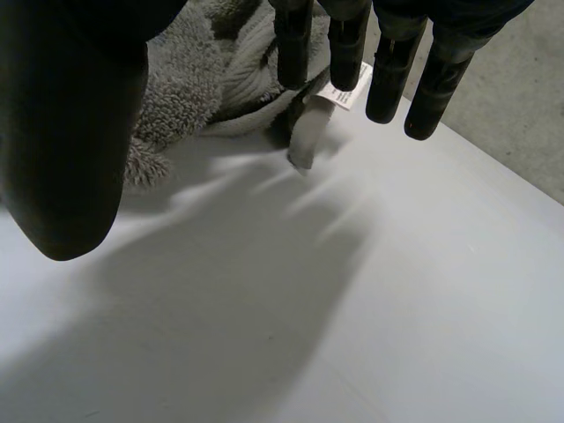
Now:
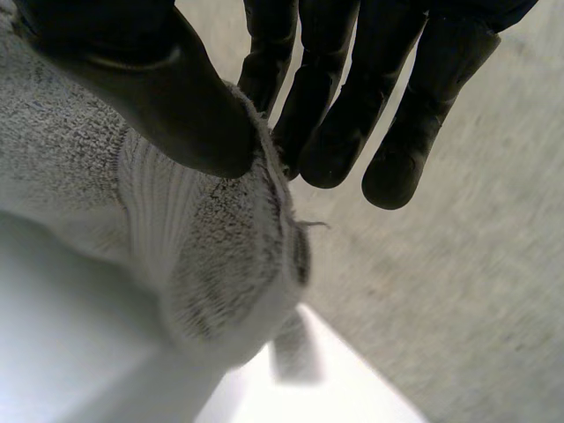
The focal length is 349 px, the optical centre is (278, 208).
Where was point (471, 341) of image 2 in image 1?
out of view
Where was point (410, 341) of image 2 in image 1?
out of view
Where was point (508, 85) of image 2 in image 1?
out of view
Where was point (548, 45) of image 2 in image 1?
out of view
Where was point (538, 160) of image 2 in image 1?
out of view
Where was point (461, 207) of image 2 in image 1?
out of view
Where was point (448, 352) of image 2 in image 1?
out of view
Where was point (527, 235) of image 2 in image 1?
out of view
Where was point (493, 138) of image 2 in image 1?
out of view
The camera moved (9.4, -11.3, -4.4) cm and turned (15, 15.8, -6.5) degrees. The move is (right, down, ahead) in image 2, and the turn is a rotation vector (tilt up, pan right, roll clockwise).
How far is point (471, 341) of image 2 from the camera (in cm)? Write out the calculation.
Match in image 1: out of view, so can't triangulate
Depth: about 59.6 cm
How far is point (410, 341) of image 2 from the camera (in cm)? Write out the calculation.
Match in image 1: out of view, so can't triangulate
Depth: about 62.7 cm
